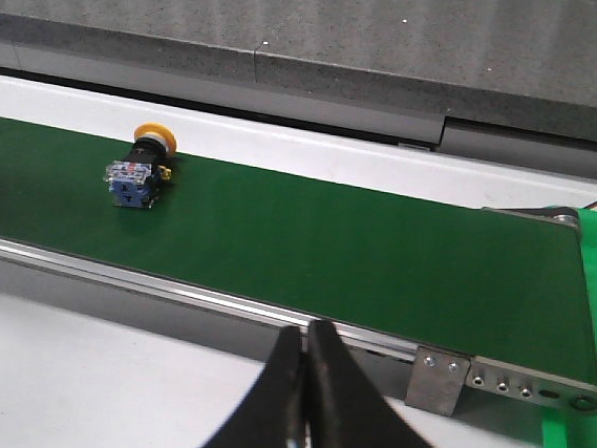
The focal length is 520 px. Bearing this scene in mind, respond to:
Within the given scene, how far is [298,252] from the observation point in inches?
15.55

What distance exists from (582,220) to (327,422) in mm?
498

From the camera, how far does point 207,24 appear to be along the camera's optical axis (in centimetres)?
65.9

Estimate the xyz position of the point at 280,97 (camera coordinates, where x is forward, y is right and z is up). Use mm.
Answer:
(626, -22, 154)

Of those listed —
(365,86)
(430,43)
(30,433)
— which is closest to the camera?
(30,433)

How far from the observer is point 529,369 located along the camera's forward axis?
322mm

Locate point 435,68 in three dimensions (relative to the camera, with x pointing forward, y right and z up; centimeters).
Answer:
(57.6, 15.3, 17.3)

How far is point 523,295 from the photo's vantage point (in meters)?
0.368

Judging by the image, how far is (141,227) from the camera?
1.347 feet

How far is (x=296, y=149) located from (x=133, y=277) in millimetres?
302

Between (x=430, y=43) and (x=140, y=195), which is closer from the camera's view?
(x=140, y=195)

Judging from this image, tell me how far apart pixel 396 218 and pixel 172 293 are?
0.187 m

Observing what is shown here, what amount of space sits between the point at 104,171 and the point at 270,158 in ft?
0.675

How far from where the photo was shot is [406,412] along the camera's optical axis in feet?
1.229

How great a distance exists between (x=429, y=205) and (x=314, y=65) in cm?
23.2

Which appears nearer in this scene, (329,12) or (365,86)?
(365,86)

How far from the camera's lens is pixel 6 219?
412 mm

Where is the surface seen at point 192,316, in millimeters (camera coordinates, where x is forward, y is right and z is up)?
(411, -84, -73)

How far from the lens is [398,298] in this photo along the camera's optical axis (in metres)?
0.364

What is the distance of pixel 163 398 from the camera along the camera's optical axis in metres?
0.379

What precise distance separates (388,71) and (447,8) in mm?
223

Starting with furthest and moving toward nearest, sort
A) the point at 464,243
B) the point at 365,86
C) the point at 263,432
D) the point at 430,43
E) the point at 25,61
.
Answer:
the point at 25,61 > the point at 430,43 > the point at 365,86 > the point at 464,243 > the point at 263,432
